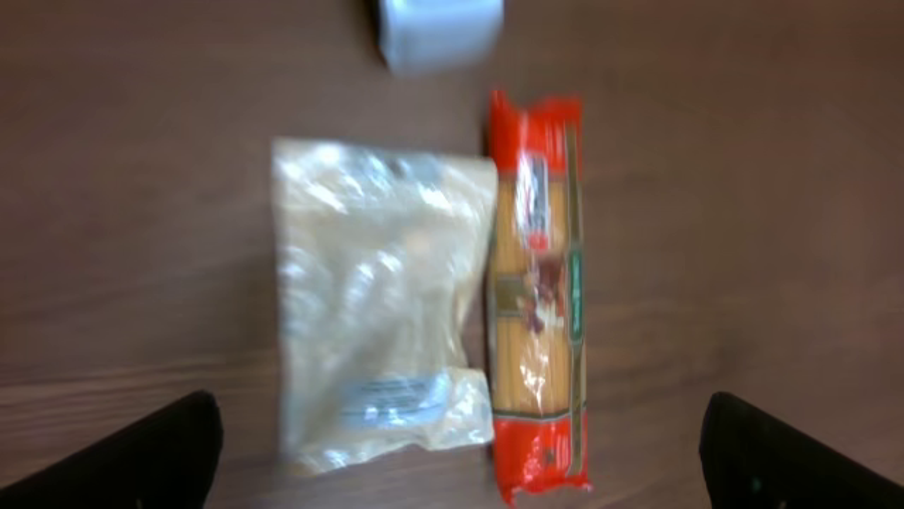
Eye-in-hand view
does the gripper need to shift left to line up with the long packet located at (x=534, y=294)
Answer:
no
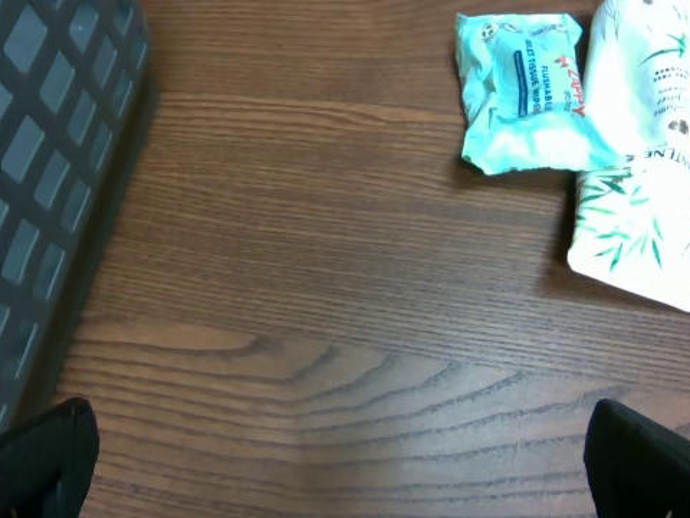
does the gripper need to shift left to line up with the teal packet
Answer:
no
